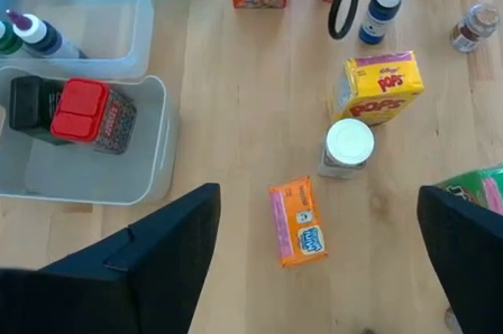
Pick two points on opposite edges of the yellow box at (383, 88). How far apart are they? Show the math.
True span ≈ 8.6 cm
Opposite edges: (336, 96), (424, 83)
Span in pixels = √((424 − 336)² + (96 − 83)²) = 89 px
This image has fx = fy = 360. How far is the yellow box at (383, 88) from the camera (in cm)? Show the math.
Depth = focal length × true span ÷ span in pixels = 360 × 8.6 ÷ 89 = 34.8 cm
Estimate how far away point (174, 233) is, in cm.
7.4
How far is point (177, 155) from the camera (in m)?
0.449
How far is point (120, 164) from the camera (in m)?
0.445
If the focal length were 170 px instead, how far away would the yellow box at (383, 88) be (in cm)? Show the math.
Depth = focal length × true span ÷ span in pixels = 170 × 8.6 ÷ 89 = 16.4 cm
